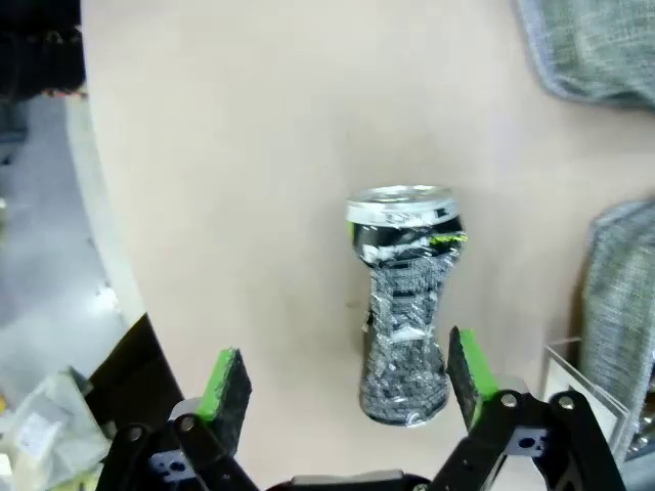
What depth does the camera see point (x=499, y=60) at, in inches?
6.8

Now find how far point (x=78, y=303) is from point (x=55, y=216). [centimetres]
43.4

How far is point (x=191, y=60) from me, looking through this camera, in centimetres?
20.7

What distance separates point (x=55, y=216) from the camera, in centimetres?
139.3

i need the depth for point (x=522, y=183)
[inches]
7.5

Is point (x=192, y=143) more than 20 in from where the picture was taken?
no

